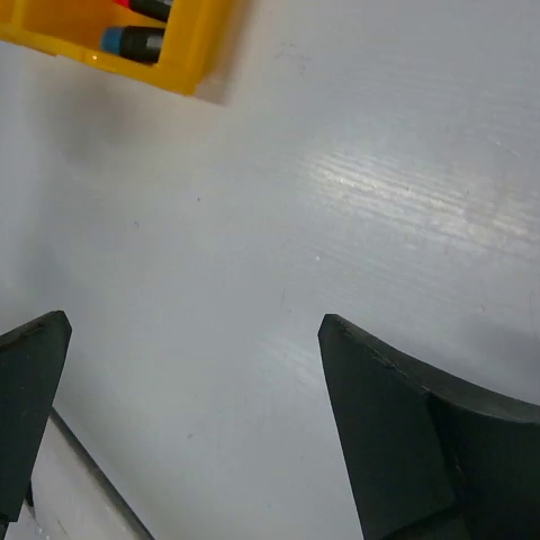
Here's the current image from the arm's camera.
How far off is the bottle at (137, 44) from whoever took this picture? Measure in cm.
Answer:
34.8 centimeters from the camera.
gripper axis vs the bottle at (137, 44): inside 4 centimeters?
Answer:
no
